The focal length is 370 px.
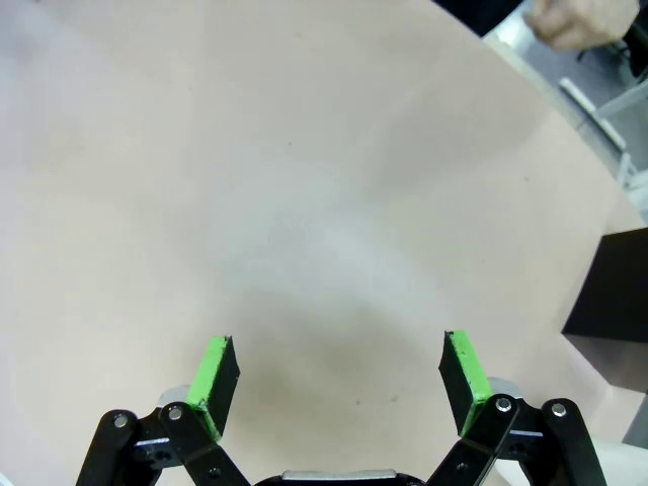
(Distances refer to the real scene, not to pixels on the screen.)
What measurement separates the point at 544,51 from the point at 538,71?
0.560 ft

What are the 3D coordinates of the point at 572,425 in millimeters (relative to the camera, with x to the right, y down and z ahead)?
(66, 46, 74)

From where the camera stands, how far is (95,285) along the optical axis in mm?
229

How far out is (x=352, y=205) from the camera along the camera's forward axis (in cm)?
25.9

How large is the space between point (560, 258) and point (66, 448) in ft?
1.466

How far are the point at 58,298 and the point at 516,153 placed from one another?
1.277ft

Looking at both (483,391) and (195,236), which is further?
(195,236)

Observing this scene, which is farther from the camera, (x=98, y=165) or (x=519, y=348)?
(x=519, y=348)

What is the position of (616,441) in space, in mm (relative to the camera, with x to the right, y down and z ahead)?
(326, 213, 276)

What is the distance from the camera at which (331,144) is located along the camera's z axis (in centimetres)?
26.1

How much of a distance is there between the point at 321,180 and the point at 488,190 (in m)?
0.136

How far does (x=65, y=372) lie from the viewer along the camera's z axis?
0.219m

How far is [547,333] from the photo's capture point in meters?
0.274

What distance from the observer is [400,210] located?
0.263m

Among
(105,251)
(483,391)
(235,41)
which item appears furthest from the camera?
(235,41)

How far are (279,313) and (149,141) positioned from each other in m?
0.157

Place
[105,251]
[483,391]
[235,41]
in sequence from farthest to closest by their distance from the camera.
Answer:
[235,41] > [105,251] > [483,391]

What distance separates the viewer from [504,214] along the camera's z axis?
27.6cm

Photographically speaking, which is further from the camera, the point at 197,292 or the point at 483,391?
the point at 197,292

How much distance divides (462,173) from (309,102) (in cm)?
13.0

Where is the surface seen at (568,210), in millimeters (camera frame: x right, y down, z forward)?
(226, -38, 288)

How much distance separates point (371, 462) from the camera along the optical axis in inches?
9.62

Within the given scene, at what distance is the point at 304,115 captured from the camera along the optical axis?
0.852 ft
